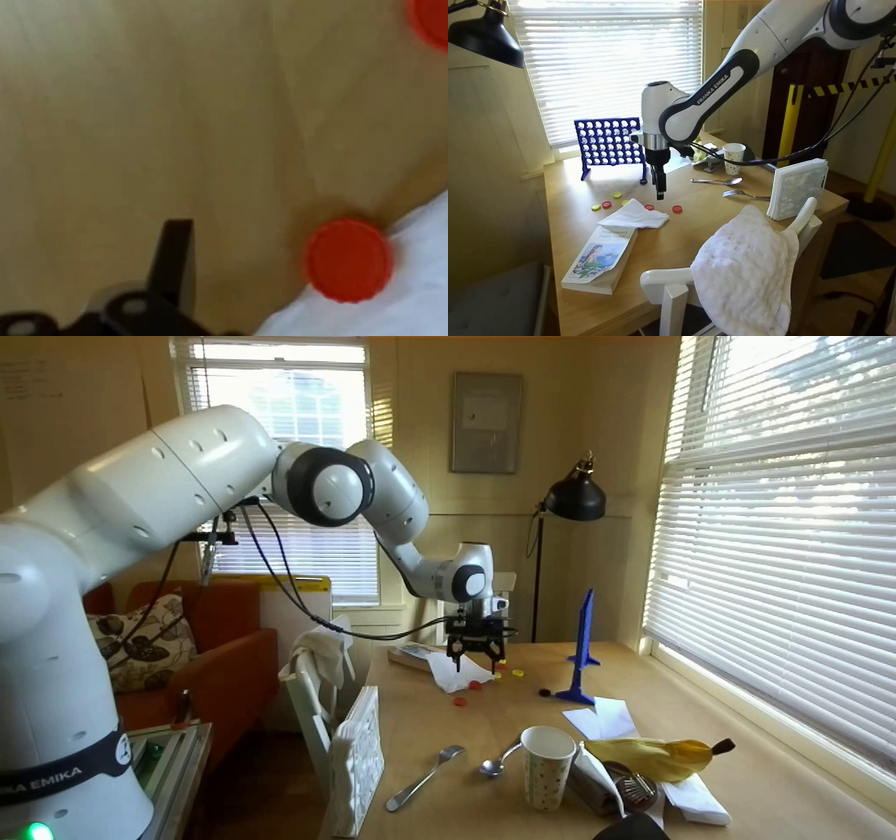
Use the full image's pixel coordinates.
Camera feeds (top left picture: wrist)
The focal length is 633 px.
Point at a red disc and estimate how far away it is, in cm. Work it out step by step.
Location: (348, 260)
Opposite edges: (302, 260), (394, 260)
Size in pixels = 394 − 302 = 92 px
Real size ≈ 3.2 cm
Distance from the camera = focal length × real size ÷ size in pixels = 633 × 3.2 ÷ 92 = 22.0 cm
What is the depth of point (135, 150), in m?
0.220
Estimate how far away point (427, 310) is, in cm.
24.0
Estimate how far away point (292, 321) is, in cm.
24.4
